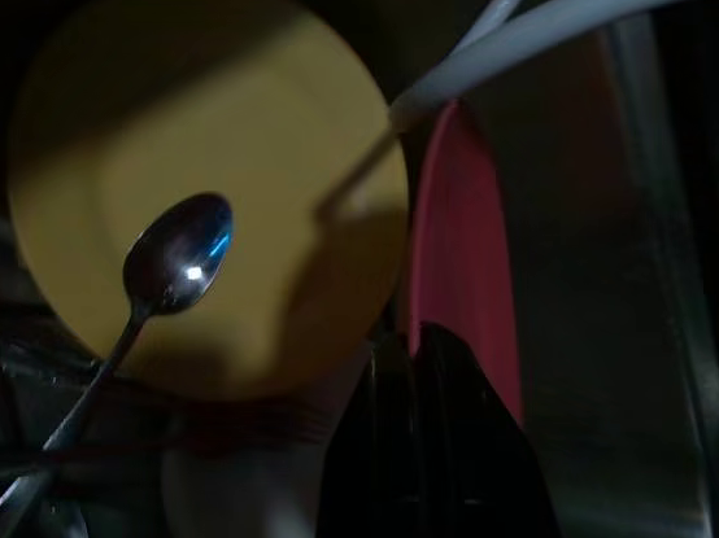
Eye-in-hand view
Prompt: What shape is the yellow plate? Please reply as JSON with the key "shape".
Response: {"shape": "round"}

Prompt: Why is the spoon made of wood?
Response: The spoon isn't wooden; it looks like shiny metal.

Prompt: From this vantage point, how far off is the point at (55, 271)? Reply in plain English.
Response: The point at (55, 271) sits about 8.3 in away.

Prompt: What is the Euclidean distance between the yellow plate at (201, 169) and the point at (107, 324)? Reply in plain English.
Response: It comes to 3.0 in.

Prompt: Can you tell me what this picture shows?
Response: It is a dim view of dishes and cutlery, with a yellow plate, a metal spoon and a pinkish-red dish on its edge, and a dark gripper reaching in from the bottom.

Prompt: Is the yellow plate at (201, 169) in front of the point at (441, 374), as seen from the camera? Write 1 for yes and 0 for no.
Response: 0

